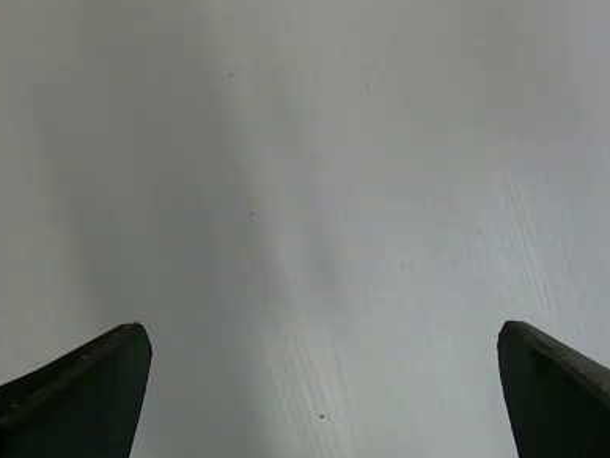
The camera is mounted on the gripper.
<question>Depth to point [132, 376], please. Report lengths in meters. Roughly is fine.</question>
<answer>About 0.14m</answer>
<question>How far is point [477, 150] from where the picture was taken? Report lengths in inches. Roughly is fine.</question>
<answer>About 16in</answer>
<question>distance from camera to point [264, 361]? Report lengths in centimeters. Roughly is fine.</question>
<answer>About 39cm</answer>
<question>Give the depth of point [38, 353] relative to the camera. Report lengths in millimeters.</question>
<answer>About 374mm</answer>
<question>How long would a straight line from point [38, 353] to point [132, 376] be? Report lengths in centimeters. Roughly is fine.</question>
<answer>About 27cm</answer>
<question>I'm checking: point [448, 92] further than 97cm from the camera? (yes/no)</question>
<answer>No</answer>
